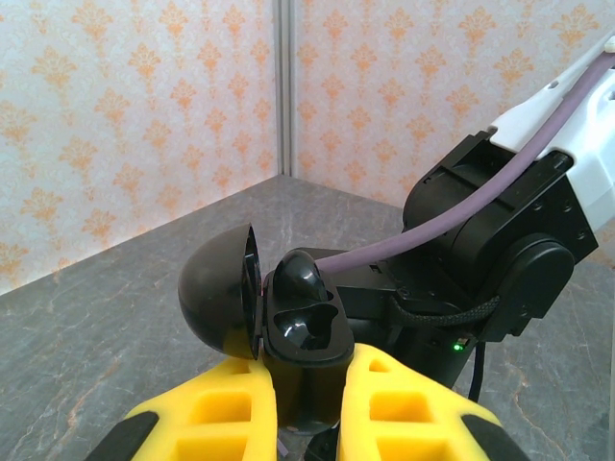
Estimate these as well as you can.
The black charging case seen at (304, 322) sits 8.9 cm from the camera.
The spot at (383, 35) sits 73.5 cm from the camera.
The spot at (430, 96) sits 72.5 cm from the camera.
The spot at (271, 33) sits 84.0 cm from the camera.
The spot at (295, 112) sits 93.1 cm from the camera.
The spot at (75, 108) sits 57.1 cm from the camera.
